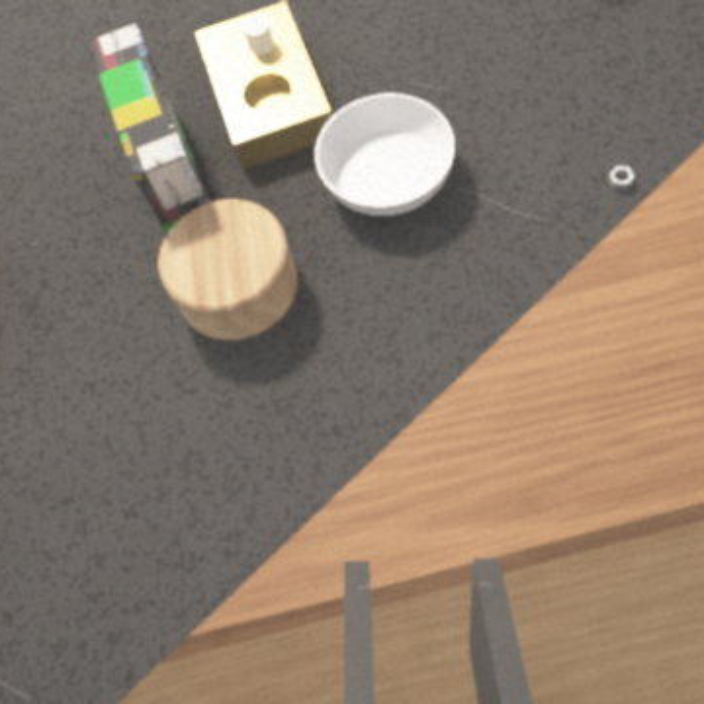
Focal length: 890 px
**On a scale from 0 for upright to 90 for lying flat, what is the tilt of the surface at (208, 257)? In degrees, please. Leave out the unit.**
90

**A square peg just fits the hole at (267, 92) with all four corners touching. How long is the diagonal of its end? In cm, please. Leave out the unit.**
2.5

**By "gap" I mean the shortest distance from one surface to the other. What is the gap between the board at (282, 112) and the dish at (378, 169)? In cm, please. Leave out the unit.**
0.4

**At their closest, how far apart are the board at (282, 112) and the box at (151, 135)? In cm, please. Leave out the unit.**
2.2

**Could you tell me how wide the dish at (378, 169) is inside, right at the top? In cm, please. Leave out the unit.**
6.4

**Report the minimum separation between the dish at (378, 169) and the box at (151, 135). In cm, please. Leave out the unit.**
5.4

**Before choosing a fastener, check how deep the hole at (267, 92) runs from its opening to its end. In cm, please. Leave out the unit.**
1.0

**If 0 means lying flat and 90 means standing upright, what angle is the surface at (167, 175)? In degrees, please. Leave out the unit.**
89

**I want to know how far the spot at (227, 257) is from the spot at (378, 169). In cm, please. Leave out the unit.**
9.4

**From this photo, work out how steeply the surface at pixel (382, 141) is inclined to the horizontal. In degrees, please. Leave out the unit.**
1

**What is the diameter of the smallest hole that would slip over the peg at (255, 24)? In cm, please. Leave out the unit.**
1.4

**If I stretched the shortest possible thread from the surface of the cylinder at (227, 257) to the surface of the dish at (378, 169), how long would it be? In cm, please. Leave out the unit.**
3.1

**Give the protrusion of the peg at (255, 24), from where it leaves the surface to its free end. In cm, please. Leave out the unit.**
1.4

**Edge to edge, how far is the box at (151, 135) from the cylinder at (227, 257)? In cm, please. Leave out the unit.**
0.4

